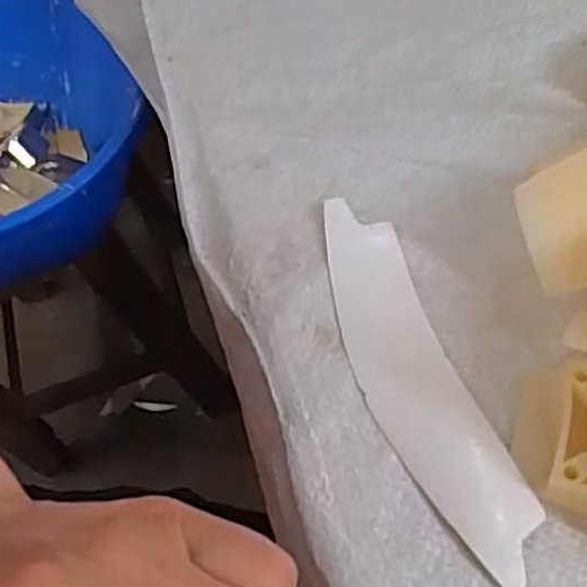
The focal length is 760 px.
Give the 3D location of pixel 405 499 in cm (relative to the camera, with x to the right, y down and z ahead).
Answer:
(3.8, 6.9, 26.0)

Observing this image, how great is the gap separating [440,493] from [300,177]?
14.9cm

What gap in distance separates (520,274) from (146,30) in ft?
0.787

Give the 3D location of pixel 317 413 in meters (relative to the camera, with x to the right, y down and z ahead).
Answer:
(0.009, 0.043, 0.280)

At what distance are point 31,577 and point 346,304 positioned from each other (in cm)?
17.4

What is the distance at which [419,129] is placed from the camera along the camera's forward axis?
33.5cm

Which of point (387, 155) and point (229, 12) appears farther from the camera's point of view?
point (229, 12)

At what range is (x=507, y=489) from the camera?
0.253 meters

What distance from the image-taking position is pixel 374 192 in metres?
0.323

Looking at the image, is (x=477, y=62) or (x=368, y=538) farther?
(x=477, y=62)

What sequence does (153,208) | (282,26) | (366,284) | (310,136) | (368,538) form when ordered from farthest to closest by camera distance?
(153,208), (282,26), (310,136), (366,284), (368,538)

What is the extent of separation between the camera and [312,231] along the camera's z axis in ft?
1.048

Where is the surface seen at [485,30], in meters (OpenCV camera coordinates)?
(0.097, -0.134, 0.369)

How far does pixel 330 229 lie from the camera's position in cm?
31.5

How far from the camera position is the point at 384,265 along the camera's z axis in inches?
12.02

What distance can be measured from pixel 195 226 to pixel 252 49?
103 millimetres

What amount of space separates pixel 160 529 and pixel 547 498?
137 mm

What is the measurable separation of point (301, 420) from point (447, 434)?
0.053 m

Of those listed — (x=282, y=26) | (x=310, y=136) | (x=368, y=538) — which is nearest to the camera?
(x=368, y=538)

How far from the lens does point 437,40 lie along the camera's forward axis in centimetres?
37.0

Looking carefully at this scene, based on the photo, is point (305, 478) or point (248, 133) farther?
point (248, 133)

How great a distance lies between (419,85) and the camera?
0.353m

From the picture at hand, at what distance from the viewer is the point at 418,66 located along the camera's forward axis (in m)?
0.360
